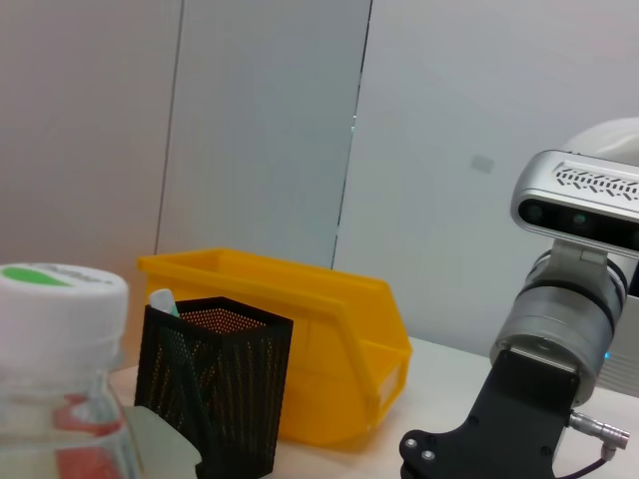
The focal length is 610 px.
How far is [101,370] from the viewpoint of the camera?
0.473 feet

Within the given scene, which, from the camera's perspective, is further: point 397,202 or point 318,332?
point 397,202

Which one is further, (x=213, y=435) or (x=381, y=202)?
(x=381, y=202)

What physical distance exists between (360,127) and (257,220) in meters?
0.284

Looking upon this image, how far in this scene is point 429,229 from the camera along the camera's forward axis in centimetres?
91.9

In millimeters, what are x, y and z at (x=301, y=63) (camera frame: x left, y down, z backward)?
(15, -228, -775)

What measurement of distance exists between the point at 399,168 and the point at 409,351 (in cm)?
42.2

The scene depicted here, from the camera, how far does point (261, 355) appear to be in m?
0.393

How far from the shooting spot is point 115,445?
5.88 inches

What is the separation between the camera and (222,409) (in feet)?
1.226

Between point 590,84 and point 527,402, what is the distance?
2.119 ft

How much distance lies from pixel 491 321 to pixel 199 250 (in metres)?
0.488

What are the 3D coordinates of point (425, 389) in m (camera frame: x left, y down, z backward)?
(-0.123, 0.161, -0.665)

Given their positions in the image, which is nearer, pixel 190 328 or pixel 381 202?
pixel 190 328

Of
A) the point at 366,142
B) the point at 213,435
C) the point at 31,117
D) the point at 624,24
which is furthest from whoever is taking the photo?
the point at 366,142

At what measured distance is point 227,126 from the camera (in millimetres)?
663

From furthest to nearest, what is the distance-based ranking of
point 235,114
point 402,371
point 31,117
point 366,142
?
point 366,142 > point 235,114 > point 402,371 > point 31,117

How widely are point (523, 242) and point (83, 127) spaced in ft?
2.041

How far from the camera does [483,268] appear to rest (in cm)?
89.4

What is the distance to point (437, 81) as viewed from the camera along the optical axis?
0.899 metres

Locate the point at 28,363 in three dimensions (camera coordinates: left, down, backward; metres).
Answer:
(0.061, 0.026, -0.133)

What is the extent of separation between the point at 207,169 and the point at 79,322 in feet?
1.723

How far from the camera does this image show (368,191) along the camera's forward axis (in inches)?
37.32
